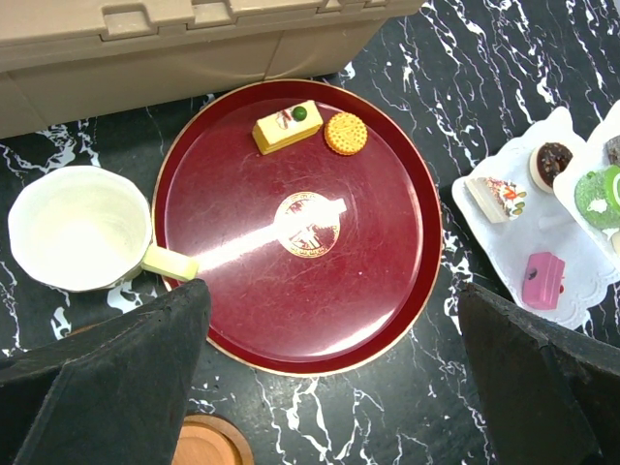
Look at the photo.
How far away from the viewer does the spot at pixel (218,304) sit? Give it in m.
0.405 m
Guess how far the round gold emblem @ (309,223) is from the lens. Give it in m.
0.444 m
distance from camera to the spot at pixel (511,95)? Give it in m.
0.564 m
